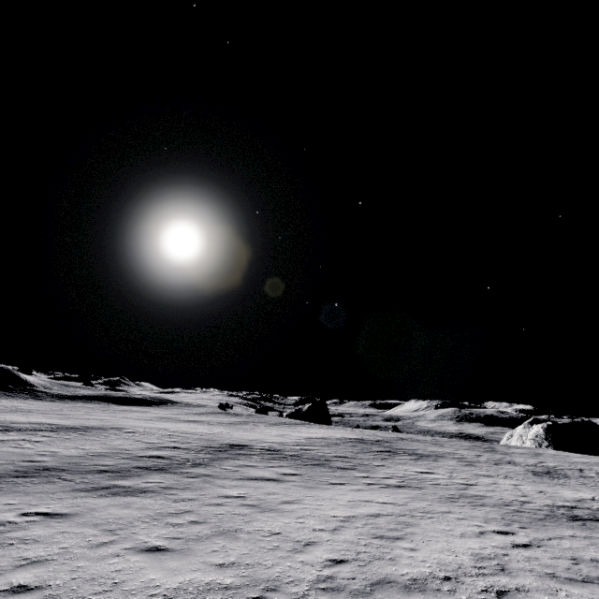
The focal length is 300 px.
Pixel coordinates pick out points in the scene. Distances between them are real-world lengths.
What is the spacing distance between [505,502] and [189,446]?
19168 millimetres

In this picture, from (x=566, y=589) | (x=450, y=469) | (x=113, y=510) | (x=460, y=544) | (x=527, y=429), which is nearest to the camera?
(x=566, y=589)

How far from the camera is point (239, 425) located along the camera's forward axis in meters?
41.9

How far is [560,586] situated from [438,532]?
3.14 meters

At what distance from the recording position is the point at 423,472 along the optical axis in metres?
19.8

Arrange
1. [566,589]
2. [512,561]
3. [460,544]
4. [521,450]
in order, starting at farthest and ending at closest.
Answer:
[521,450], [460,544], [512,561], [566,589]

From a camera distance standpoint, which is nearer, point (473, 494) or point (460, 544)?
point (460, 544)

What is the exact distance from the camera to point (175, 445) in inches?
862

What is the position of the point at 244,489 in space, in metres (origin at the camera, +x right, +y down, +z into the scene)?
(-2.25, 7.82, 12.29)

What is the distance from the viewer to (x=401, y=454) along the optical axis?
90.1ft

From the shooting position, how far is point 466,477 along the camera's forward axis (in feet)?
62.6

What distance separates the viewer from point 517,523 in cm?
1055

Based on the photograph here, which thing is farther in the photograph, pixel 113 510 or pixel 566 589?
pixel 113 510

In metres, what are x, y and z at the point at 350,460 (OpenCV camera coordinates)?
(3.77, 11.87, 22.14)

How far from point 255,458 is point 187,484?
25.9ft

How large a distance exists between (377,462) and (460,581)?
16986 mm

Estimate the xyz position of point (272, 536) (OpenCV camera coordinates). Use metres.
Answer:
(-0.70, 6.25, 7.89)

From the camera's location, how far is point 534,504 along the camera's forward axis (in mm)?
13562

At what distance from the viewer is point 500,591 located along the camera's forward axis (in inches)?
238

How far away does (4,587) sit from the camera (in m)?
5.07

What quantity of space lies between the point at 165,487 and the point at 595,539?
14972 millimetres

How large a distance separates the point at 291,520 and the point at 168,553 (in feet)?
12.6

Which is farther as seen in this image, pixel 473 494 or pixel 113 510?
pixel 473 494
